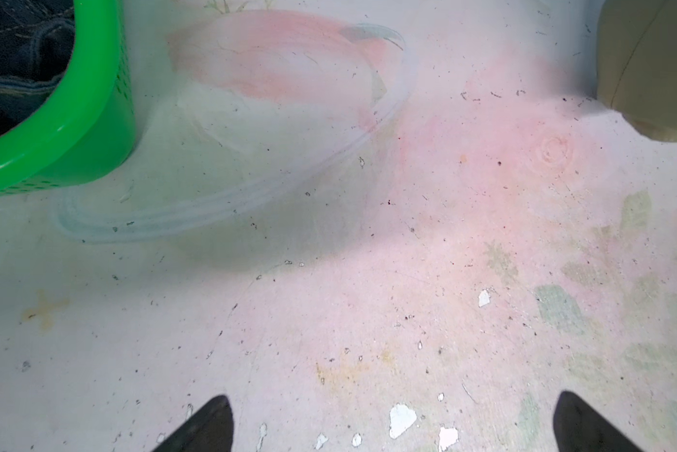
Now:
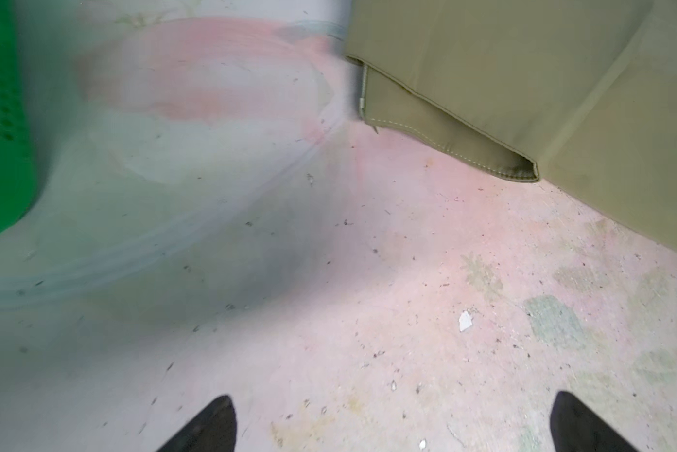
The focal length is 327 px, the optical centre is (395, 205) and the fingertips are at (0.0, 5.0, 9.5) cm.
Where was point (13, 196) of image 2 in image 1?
[118, 147]
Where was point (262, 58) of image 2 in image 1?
[327, 52]
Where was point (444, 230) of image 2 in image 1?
[472, 219]
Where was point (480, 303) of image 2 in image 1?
[497, 285]
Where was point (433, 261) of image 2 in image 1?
[460, 244]
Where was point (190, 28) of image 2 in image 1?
[267, 19]
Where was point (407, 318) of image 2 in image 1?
[435, 290]
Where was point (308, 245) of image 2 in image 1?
[356, 218]
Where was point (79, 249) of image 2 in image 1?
[165, 198]
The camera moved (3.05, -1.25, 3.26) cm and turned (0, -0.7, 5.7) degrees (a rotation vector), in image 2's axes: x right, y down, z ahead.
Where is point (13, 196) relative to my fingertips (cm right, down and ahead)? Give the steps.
Same point in image 1: (118, 147)
Lens distortion: small
Without the rotation = (118, 147) rotated by (0, 0.7, -5.7) degrees = (120, 175)
Disparity in x = 120 - 13 = 107 px
Pixels from centre = 120 - 395 = -275 px
Depth = (focal length * move right - pixels from centre * move ahead) / disparity = (327 * 3.05 - (-275) * 3.26) / 107 = (997.35 - (-896.5)) / 107 = 1893.85 / 107 = 17.7 cm
Right of the camera = (x - centre x) * depth / focal length = (13 - 395) * 17.7 / 327 = -20.7 cm
Down from the camera = (y - centre y) * depth / focal length = (196 - 205) * 17.7 / 327 = -0.5 cm
From the fingertips = (right, down, depth) - fingertips = (-20.7, -0.5, 17.7) - (0.0, 5.0, 9.5) = (-20.7, -5.5, 8.2) cm
Between the fingers? no
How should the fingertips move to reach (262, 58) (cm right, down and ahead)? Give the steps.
Same point in image 1: (327, 52)
Lens distortion: small
Without the rotation = (327, 52) rotated by (0, 0.7, -5.7) degrees = (316, 60)
Disparity in x = 316 - 262 = 54 px
Pixels from centre = 316 - 395 = -79 px
Depth = (focal length * move right - pixels from centre * move ahead) / disparity = (327 * 3.05 - (-79) * 3.26) / 54 = (997.35 - (-257.54)) / 54 = 1254.89 / 54 = 23.2 cm
Right of the camera ≈ -9.5 cm
Down from the camera ≈ -9.8 cm
From the fingertips = (right, down, depth) - fingertips = (-9.5, -9.8, 23.2) - (0.0, 5.0, 9.5) = (-9.5, -14.8, 13.7) cm
Between the fingers? no
